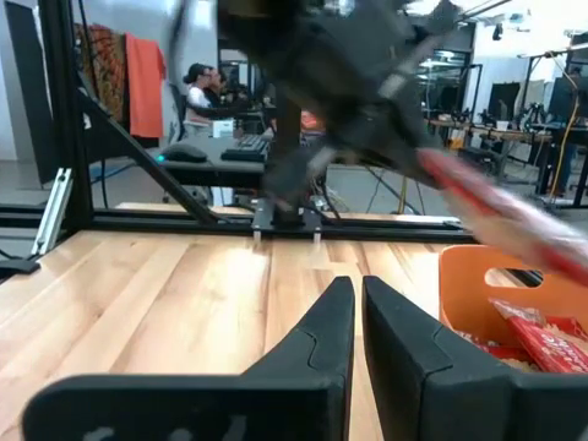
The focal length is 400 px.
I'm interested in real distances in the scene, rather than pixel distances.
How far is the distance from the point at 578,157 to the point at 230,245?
401.1 cm

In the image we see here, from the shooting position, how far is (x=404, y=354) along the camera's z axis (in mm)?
71

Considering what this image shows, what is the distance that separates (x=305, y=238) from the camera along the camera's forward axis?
28.87 inches

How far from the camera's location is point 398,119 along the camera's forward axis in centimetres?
25.7

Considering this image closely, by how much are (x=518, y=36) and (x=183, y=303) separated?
550.5 centimetres

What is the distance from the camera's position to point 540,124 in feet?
11.623

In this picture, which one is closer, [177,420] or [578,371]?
[177,420]

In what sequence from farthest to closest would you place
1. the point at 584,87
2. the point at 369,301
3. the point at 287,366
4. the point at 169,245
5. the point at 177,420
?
1. the point at 584,87
2. the point at 169,245
3. the point at 369,301
4. the point at 287,366
5. the point at 177,420

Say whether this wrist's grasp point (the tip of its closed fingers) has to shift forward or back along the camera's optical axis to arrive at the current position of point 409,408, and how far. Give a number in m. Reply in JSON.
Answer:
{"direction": "back", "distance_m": 0.038}

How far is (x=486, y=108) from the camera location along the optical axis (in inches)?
186.87

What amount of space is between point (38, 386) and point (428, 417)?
395 millimetres

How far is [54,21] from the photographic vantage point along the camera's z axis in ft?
2.020

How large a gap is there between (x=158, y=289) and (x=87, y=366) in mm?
154

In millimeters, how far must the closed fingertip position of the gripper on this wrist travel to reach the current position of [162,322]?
396

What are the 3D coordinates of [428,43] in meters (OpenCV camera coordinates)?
(0.089, -0.117, 0.255)

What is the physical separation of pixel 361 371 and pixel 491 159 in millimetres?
4325

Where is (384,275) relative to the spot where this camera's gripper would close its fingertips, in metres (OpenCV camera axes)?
(0.121, 0.065, 0.495)

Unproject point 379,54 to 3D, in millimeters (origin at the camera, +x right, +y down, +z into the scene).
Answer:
(49, -95, 224)

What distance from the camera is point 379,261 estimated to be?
0.655m

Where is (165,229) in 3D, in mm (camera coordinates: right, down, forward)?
(-225, 17, 723)

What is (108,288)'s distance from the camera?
52.5cm

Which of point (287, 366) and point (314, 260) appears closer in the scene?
point (287, 366)

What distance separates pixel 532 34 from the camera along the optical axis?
14.791 ft

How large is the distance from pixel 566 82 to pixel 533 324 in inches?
160.07

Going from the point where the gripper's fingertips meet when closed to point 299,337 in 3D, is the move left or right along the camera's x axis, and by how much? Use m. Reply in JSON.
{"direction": "left", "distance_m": 0.018}

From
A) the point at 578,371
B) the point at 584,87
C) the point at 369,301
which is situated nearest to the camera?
the point at 369,301

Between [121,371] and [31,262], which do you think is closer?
[121,371]
